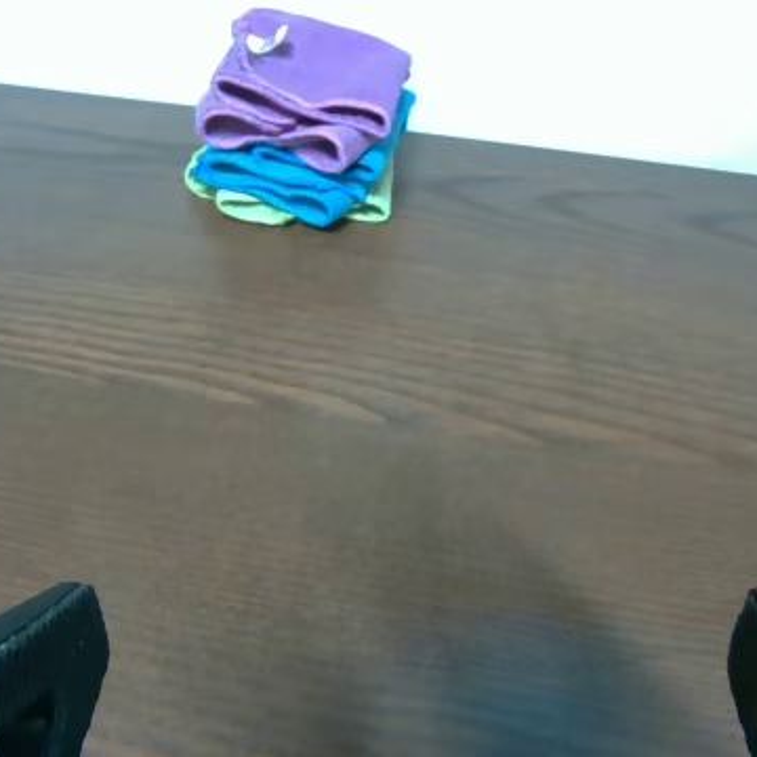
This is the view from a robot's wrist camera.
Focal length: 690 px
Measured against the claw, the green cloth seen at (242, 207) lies left.
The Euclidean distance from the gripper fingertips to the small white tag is 16 inches.
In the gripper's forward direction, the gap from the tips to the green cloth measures 15 inches.
